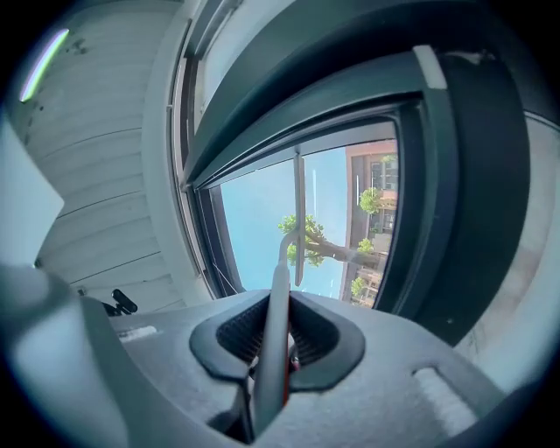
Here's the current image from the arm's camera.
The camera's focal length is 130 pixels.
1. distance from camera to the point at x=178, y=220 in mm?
1050 millimetres
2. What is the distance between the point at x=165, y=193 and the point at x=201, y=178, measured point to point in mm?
1000 millimetres
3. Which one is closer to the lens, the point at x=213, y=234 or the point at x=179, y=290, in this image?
the point at x=213, y=234
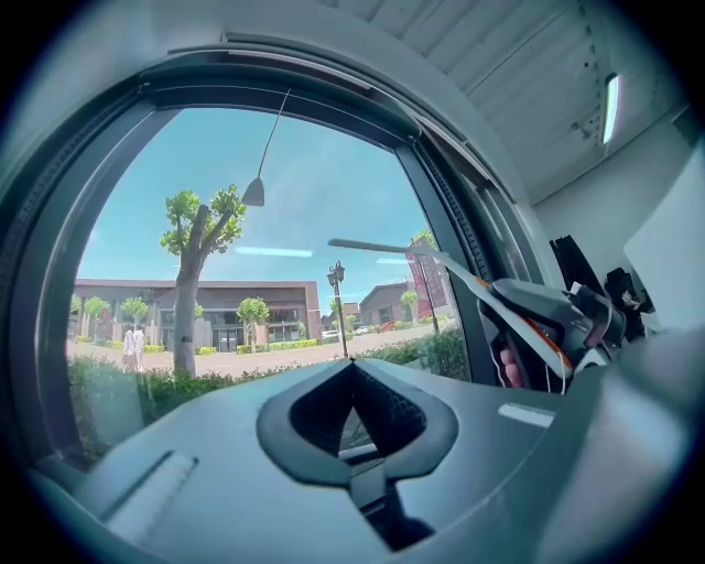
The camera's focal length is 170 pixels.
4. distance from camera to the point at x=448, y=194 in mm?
338 millimetres
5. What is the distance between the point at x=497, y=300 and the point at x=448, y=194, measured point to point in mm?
323 millimetres
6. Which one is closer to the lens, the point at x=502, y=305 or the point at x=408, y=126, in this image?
the point at x=502, y=305
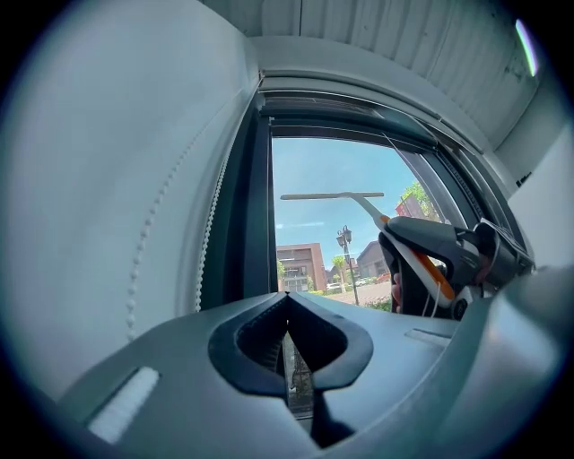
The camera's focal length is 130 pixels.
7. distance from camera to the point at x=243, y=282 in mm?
140 millimetres
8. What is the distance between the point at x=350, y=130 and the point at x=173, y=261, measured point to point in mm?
513 millimetres
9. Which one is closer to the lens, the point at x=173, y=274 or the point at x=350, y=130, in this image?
the point at x=173, y=274
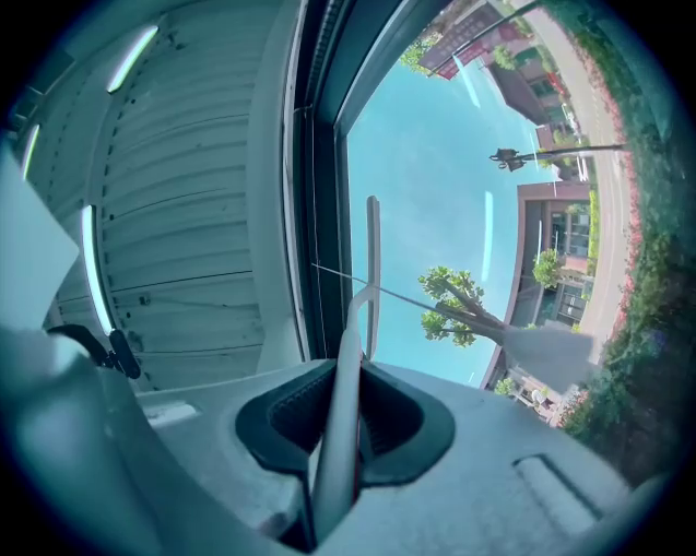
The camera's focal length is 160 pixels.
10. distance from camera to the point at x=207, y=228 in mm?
1079 millimetres
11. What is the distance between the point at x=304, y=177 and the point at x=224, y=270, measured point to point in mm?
1261 millimetres
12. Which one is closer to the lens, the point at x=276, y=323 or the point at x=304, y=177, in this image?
the point at x=304, y=177
